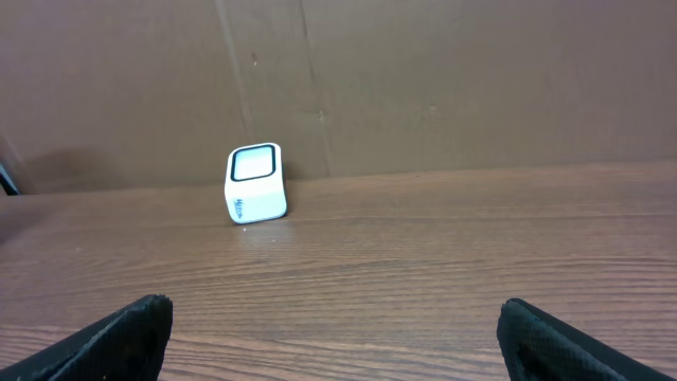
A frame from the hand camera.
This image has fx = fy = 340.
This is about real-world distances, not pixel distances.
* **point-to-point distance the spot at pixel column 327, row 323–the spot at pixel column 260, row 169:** 30.0 centimetres
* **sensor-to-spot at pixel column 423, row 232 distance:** 46.3 centimetres
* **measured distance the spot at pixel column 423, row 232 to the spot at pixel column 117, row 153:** 70.3 centimetres
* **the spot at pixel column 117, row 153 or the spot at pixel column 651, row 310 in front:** The spot at pixel column 651, row 310
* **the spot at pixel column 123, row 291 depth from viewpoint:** 43.8 centimetres
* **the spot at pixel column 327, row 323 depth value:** 34.3 centimetres
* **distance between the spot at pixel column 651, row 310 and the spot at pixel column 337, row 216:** 36.8 centimetres
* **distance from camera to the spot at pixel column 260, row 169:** 56.3 centimetres
